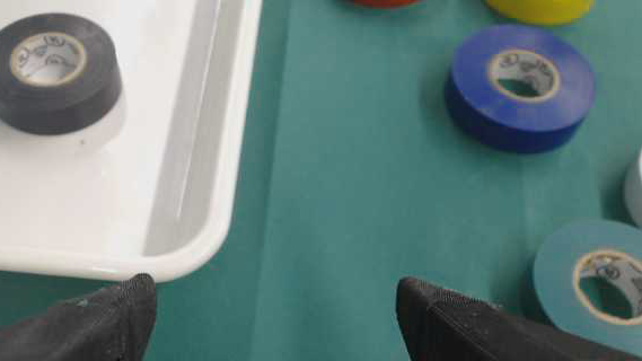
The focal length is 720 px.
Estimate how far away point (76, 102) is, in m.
0.344
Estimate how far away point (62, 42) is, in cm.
36.3
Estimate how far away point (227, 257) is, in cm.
32.9
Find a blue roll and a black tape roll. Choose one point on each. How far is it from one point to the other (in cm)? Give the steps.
Blue roll: pixel (536, 117), depth ≈ 35.5 cm
Black tape roll: pixel (47, 68), depth ≈ 37.5 cm
Offset in the image plane ≈ 25.0 cm
Depth offset = 37.5 − 35.5 = 2.0 cm
Total distance = √(offset in the image plane² + depth offset²) = √(25.0² + 2.0²) = 25.1 cm
